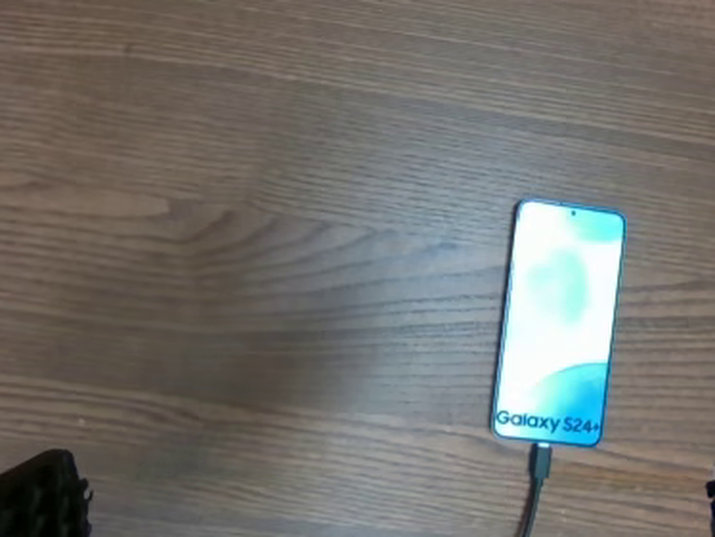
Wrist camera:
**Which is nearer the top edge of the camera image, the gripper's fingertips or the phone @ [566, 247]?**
The phone @ [566, 247] is nearer the top of the camera image than the gripper's fingertips.

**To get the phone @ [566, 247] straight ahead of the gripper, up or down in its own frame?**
It's down.

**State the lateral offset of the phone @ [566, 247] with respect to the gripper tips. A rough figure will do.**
Maybe 12 centimetres right.

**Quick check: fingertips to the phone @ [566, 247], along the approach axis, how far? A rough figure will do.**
Roughly 31 centimetres.

